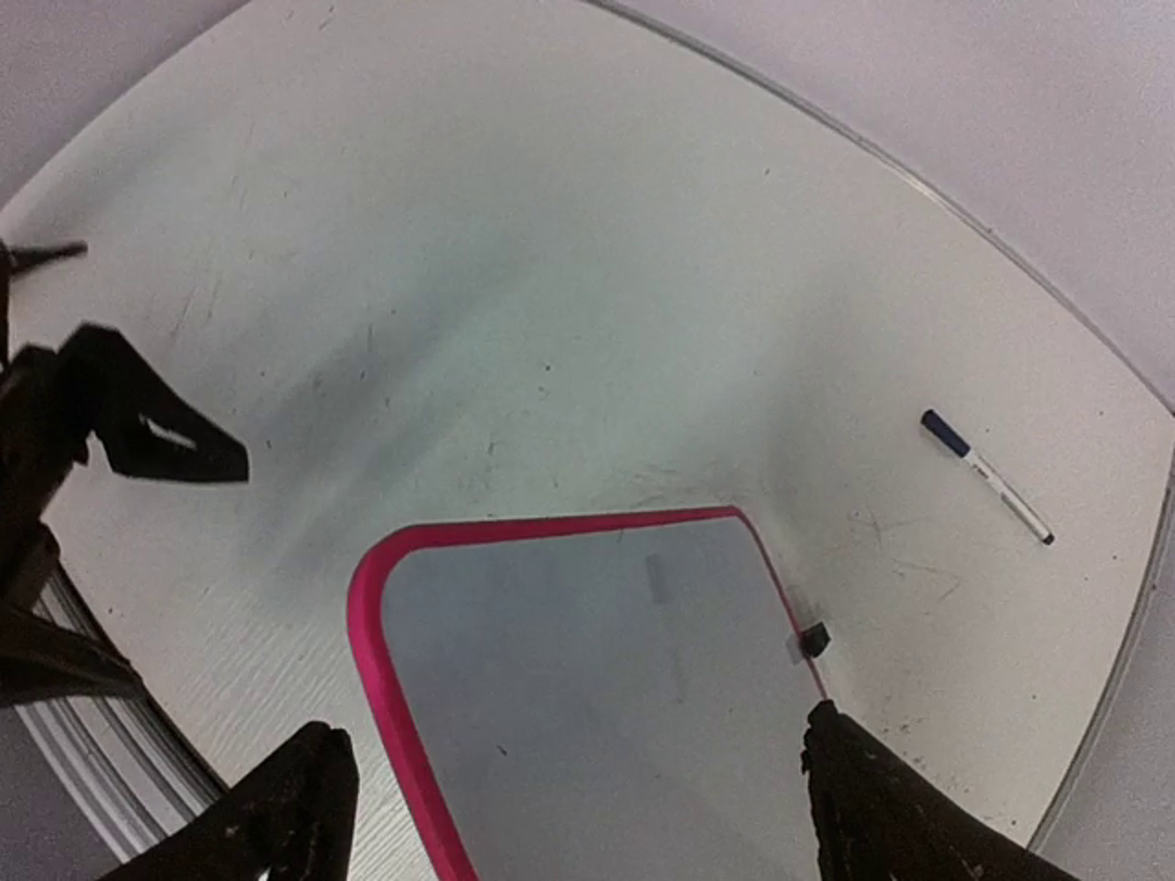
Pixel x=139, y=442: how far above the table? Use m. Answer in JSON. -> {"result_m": 0.163}
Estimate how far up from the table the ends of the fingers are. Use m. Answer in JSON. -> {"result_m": 0.267}
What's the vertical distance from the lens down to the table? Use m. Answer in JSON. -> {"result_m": 0.373}
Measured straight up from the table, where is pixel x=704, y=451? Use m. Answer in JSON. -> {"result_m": 0.000}
